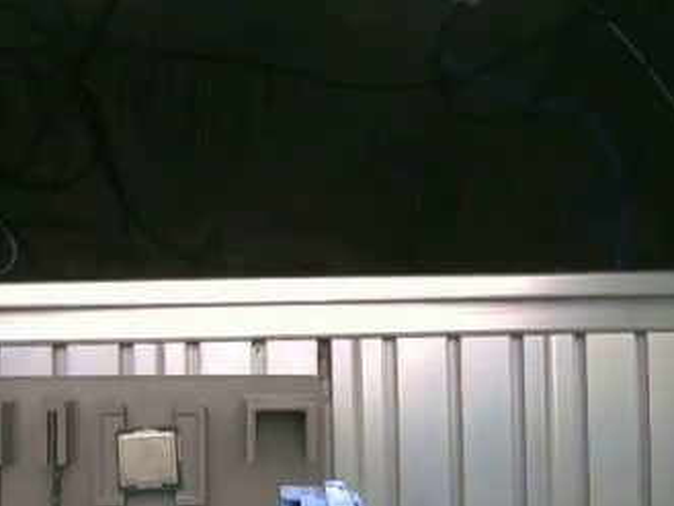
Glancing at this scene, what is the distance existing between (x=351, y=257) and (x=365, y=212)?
78 millimetres

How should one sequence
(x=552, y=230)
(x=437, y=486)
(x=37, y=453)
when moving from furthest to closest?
(x=552, y=230) → (x=437, y=486) → (x=37, y=453)

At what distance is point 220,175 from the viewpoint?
52.85 inches

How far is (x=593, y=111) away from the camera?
1429 mm

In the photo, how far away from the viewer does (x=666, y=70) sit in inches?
57.10

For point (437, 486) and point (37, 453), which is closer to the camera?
point (37, 453)

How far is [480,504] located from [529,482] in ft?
0.111

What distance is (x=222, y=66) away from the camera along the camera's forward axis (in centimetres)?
136.4

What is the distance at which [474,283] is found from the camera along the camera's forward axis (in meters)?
0.507

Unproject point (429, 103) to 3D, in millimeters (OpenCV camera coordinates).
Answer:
(151, -244, 1397)

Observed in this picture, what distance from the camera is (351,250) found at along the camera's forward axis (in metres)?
1.351

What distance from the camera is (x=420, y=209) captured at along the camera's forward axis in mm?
1374

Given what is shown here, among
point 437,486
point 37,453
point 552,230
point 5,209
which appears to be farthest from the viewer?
point 552,230

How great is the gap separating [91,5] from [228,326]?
103.2cm

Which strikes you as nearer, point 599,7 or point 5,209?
point 5,209

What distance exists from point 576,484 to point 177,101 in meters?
1.022

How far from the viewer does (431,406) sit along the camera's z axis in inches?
19.52

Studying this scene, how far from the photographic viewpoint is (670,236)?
1418mm

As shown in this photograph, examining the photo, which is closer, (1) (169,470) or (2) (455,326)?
(1) (169,470)

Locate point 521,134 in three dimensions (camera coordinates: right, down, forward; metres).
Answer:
(0.307, -0.195, 1.410)

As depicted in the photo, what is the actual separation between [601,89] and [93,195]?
0.869 meters

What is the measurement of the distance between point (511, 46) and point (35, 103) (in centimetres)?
79.2

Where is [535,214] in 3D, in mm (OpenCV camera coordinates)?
(332, -62, 1397)
